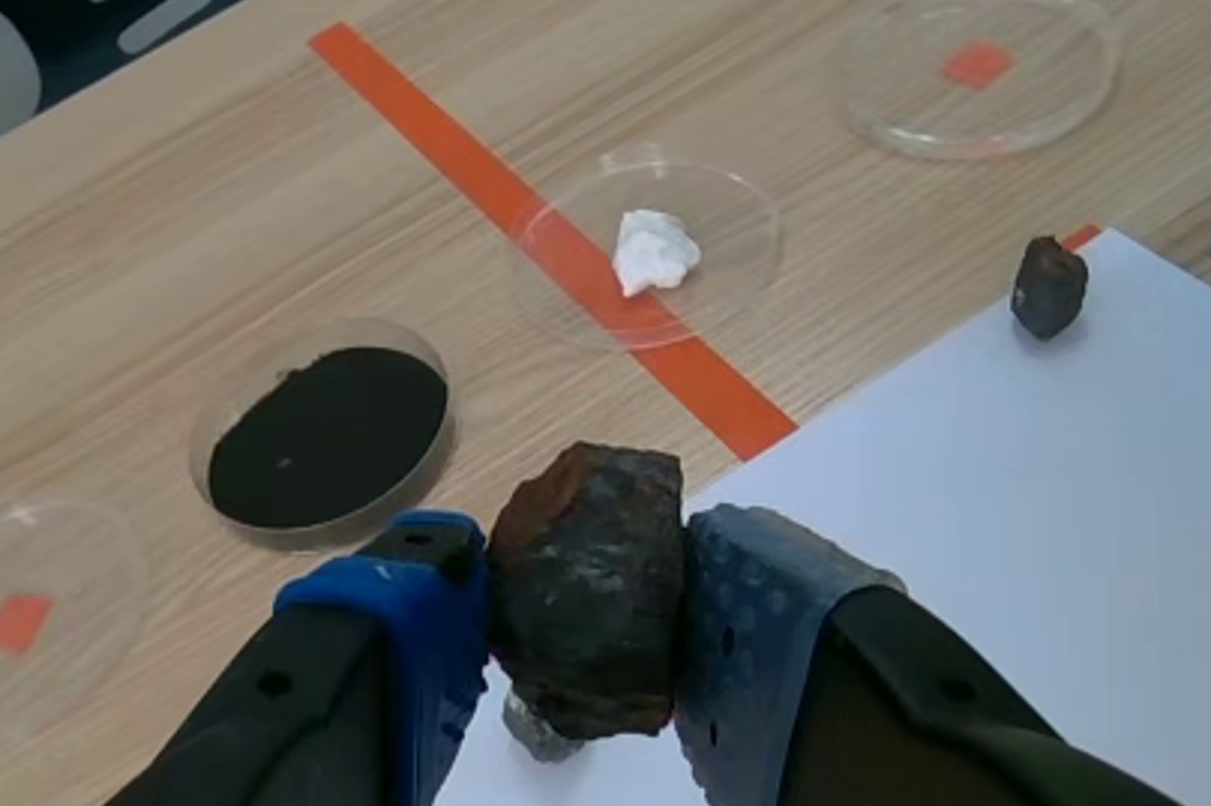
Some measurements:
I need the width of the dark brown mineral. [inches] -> About 1 in.
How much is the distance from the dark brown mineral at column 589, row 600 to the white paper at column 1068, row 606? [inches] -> About 8 in.
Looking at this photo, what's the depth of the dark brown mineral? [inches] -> About 5 in.
